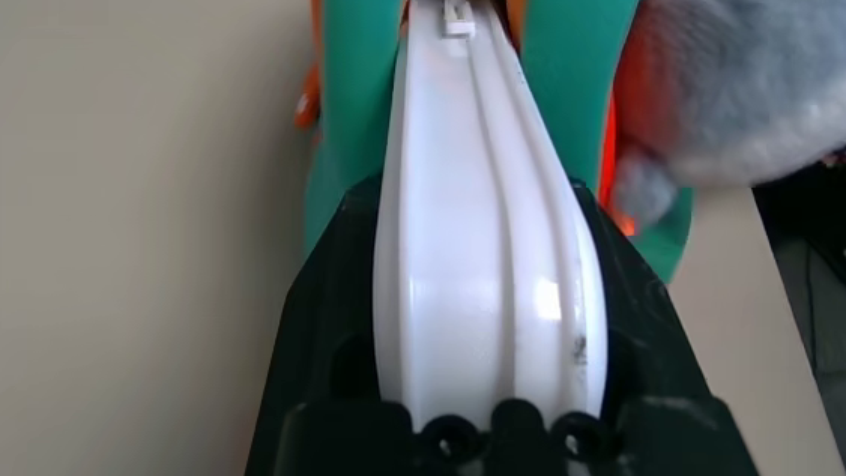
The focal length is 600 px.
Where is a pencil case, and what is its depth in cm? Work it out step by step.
Pixel: (478, 239)
Endpoints: (380, 200), (576, 200)
Size in pixels = 576 - 380 = 196 px
Actual size ≈ 2.8 cm
Distance from the camera = focal length × actual size / size in pixels = 600 × 2.8 / 196 = 8.6 cm
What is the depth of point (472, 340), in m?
0.071
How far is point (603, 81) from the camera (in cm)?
13.1
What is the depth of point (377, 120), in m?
0.142
